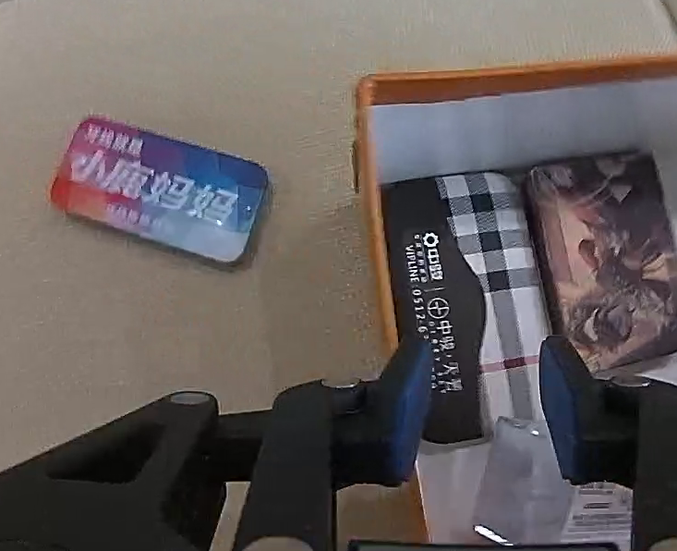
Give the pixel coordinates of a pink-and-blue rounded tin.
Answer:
(159,189)

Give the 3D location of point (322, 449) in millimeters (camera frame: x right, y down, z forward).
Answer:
(-3, 23, 89)

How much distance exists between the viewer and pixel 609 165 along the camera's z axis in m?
0.288

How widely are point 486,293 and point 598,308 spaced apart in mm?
49

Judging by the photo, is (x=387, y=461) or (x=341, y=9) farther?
(x=341, y=9)

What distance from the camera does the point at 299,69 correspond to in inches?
12.79

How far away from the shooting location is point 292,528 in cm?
7.2

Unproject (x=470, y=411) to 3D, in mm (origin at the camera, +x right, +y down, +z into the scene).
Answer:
(53, 57, 278)

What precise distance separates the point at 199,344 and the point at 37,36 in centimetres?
20.0

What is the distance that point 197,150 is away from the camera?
31.3 cm

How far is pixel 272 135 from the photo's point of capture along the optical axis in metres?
0.318

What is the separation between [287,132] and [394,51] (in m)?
0.068

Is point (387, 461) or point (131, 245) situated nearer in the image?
point (387, 461)

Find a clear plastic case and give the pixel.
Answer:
(517,484)

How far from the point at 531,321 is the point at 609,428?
0.192 metres

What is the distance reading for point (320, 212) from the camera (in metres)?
0.310

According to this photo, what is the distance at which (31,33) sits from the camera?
13.60 inches

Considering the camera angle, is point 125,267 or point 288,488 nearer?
point 288,488

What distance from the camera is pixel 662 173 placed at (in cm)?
29.6
